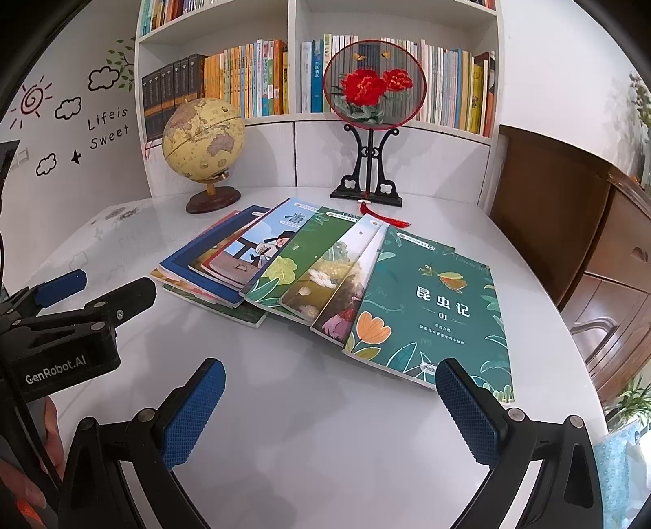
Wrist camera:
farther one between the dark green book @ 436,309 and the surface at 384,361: the dark green book @ 436,309
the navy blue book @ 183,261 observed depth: 0.325 m
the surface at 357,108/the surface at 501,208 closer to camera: the surface at 357,108
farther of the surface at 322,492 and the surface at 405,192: the surface at 405,192
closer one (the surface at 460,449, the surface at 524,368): the surface at 460,449
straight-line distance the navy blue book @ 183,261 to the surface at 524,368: 0.460 m
